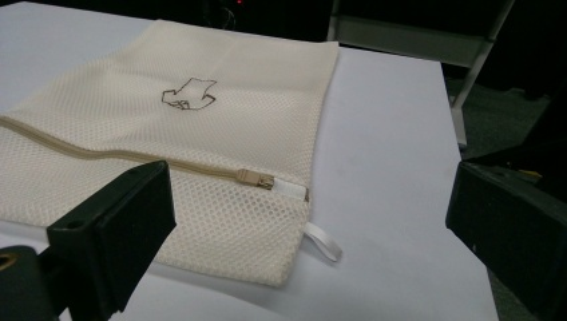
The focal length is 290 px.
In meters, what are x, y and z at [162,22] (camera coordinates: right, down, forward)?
(-0.194, -0.223, 0.466)

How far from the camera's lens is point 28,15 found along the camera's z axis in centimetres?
46.9

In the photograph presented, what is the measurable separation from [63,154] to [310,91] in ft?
0.792

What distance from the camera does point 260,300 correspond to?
0.163m

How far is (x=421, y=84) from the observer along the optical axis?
35.6 cm

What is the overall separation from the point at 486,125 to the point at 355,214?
1.275 meters

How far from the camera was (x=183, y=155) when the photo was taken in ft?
0.751

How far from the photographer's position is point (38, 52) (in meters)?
0.375

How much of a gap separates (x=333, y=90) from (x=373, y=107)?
52mm

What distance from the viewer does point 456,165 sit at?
0.252 m

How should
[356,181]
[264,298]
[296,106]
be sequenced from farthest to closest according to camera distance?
[296,106], [356,181], [264,298]

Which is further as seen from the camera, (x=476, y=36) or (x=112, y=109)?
(x=476, y=36)

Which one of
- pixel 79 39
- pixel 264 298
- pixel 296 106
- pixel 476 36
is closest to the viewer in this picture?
pixel 264 298

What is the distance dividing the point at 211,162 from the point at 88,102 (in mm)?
166

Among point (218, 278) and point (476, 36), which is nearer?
point (218, 278)

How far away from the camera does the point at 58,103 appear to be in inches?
11.21

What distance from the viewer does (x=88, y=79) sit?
1.054 feet

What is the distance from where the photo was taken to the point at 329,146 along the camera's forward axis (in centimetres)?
26.3

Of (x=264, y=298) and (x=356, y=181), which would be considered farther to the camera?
(x=356, y=181)

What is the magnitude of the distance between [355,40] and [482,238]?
49.51 inches

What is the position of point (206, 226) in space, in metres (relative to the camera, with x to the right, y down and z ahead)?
(-0.051, 0.044, 0.193)

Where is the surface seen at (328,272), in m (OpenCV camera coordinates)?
(0.028, 0.068, 0.177)

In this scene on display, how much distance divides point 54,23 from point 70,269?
556 millimetres
